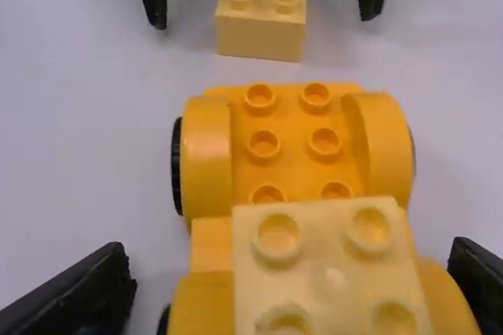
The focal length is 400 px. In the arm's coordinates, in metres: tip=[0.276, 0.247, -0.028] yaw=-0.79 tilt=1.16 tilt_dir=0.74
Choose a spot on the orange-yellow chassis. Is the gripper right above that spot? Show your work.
Orange-yellow chassis: pixel (296, 136)
Spot straight below the gripper: (289, 262)
Error right in the picture ≈ 0.002 m
Error up in the picture ≈ 0.032 m
Picture right, in the arm's axes = (cos(yaw), sin(yaw)) = (cos(-0.79), sin(-0.79)) = (0.704, -0.710)
Picture up, in the arm's axes = (-sin(yaw), cos(yaw)) = (0.710, 0.704)
Move = error right × picture right + error up × picture up = 0.002 × (0.704, -0.710) + 0.032 × (0.710, 0.704) = (0.024, 0.021) m
New position = tip + move = (0.276, 0.247) + (0.024, 0.021) = (0.300, 0.268) m
Distance to move = √(0.024² + 0.021²) = 0.032 m
Lined up (within 0.02 m)? 0.032 ≥ 0.02, so no
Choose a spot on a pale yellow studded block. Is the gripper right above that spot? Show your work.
Pale yellow studded block: pixel (329, 276)
Spot straight below the gripper: (289, 262)
Error right in the picture ≈ 0.005 m
Error up in the picture ≈ -0.012 m
Picture right, in the arm's axes = (cos(yaw), sin(yaw)) = (cos(-0.79), sin(-0.79)) = (0.704, -0.710)
Picture up, in the arm's axes = (-sin(yaw), cos(yaw)) = (0.710, 0.704)
Move = error right × picture right + error up × picture up = 0.005 × (0.704, -0.710) + (-0.012) × (0.710, 0.704) = (-0.005, -0.012) m
New position = tip + move = (0.276, 0.247) + (-0.005, -0.012) = (0.271, 0.235) m
Distance to move = √((-0.005)² + (-0.012)²) = 0.013 m
Lined up (within 0.02 m)? 0.013 < 0.02, so yes
